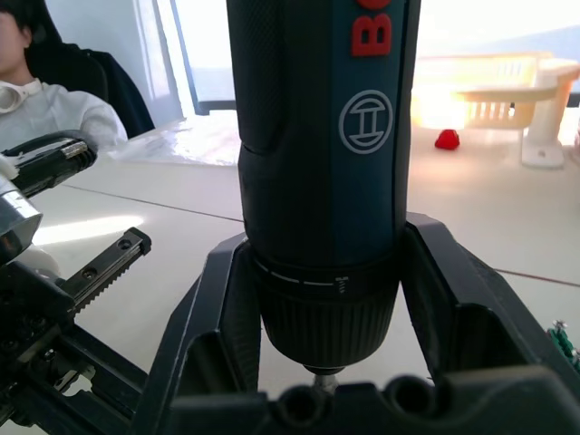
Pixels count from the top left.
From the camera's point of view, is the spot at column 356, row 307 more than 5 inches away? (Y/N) N
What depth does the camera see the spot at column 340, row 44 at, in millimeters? 61
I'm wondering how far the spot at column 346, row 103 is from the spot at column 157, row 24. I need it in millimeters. 1175
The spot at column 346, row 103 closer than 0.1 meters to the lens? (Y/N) Y
